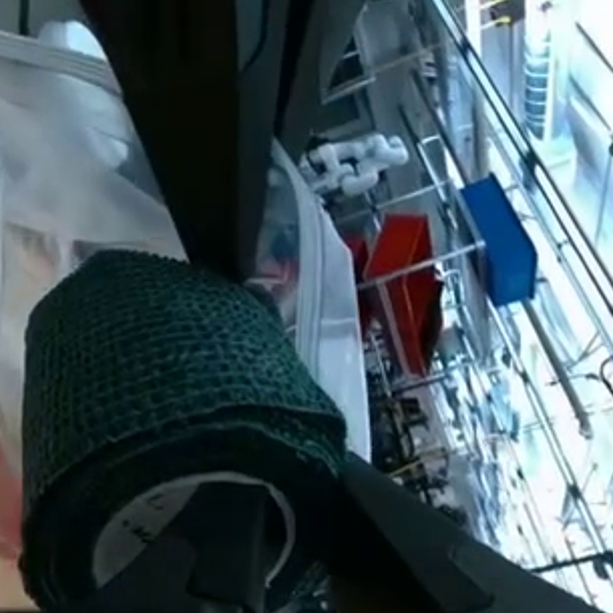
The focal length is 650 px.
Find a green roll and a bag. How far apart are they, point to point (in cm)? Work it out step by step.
Green roll: at (175, 404), depth ≈ 8.8 cm
Bag: at (33, 169), depth ≈ 14.7 cm
Offset across the image ≈ 6.2 cm
Depth offset = 14.7 − 8.8 = 5.9 cm
Total distance = √(offset across the image² + depth offset²) = √(6.2² + 5.9²) = 8.6 cm
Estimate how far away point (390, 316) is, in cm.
328.4
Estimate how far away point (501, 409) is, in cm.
475.2
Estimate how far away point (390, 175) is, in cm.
418.0
